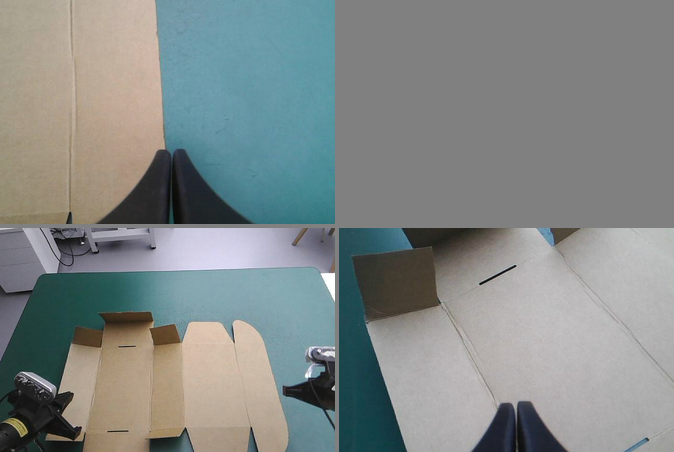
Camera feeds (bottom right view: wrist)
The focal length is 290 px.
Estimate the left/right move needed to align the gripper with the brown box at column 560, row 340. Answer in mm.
Approximately 57 mm right.
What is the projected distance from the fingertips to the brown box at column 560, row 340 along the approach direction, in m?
0.218 m ahead.
